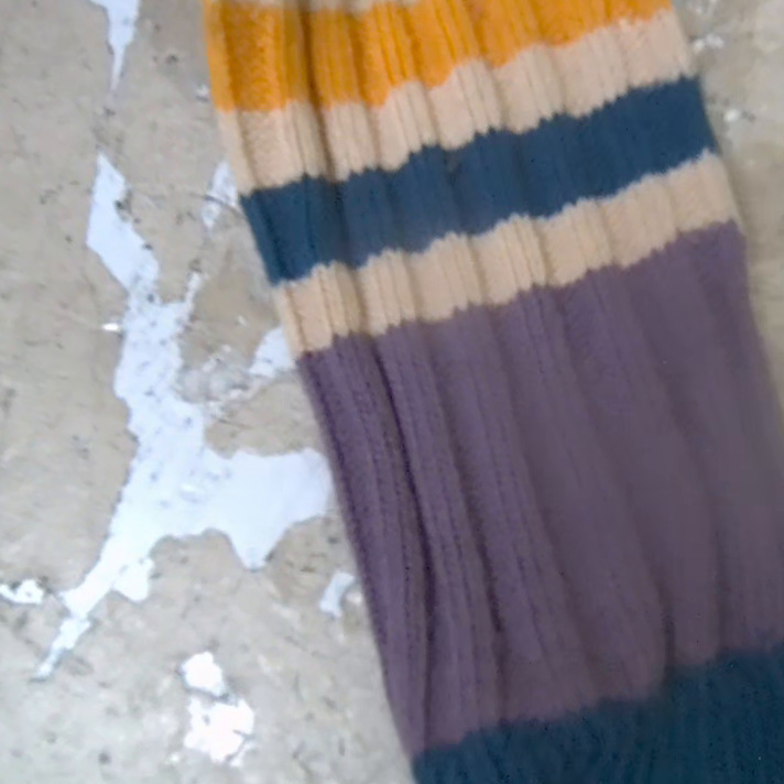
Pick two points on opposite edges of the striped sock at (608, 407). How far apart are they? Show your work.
Real size ≈ 6.0 cm
Edge pixels: (336, 477), (765, 368)
Size in the image = √((765 - 336)² + (477 - 368)²) = 443 px
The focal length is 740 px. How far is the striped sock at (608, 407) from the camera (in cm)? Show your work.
Depth = focal length · real size / size in the image = 740 · 6.0 / 443 = 10.0 cm
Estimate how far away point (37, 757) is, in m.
0.102
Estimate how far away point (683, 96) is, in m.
0.107
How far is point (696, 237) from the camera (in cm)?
10.4
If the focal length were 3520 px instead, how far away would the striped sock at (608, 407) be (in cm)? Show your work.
Depth = focal length · real size / size in the image = 3520 · 6.0 / 443 = 47.7 cm
